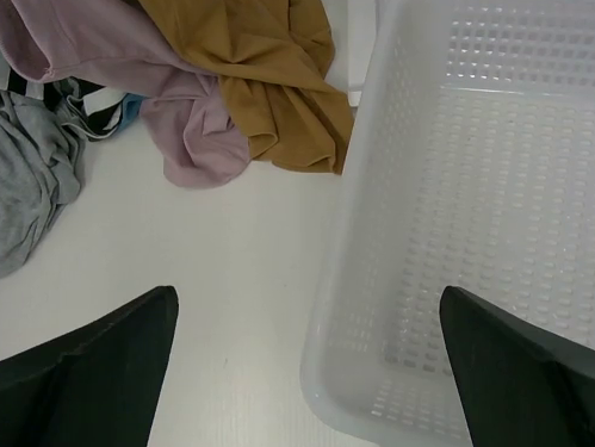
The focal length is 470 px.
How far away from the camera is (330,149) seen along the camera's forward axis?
43.8cm

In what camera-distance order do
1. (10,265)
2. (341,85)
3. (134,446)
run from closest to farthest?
(134,446) → (341,85) → (10,265)

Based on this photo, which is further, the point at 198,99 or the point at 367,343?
the point at 198,99

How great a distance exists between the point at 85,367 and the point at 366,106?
0.294 metres

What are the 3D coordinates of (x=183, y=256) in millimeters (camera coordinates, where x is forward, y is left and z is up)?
(469, 114, -33)

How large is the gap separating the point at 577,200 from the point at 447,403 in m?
0.206

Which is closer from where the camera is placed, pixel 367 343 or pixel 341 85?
pixel 367 343

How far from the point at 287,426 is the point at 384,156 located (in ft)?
0.802

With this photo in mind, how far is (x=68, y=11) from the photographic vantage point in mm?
340

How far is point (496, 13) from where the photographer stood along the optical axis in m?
0.370

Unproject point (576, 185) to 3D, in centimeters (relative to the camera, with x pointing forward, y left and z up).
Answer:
(39.5, -24.1, 3.3)

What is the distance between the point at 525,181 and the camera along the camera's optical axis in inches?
15.97

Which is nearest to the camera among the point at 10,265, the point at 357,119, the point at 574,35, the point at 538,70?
the point at 357,119

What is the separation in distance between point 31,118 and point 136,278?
189 millimetres

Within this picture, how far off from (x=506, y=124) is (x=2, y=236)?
519 millimetres

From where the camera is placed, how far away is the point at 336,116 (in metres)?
0.447

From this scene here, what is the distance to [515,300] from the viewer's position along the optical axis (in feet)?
1.246

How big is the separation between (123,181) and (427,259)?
328mm

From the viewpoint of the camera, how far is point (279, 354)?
1.379ft

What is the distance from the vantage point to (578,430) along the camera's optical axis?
2.84 inches

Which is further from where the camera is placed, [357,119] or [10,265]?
[10,265]

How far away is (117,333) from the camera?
0.354 feet

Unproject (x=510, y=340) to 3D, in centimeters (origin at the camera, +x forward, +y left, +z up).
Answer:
(9.8, -4.6, -2.5)
